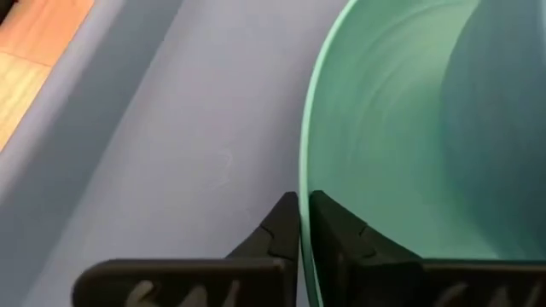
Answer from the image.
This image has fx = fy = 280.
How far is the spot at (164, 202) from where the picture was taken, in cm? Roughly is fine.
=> About 11 cm.
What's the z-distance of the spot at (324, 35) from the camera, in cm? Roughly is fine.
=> Somewhere near 14 cm.
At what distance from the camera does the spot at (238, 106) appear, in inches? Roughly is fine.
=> The depth is 5 in.
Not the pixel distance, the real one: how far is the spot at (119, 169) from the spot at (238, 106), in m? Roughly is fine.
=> ~0.06 m
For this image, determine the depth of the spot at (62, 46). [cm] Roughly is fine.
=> The camera is 12 cm from the spot at (62, 46).
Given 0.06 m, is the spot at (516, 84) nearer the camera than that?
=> No.
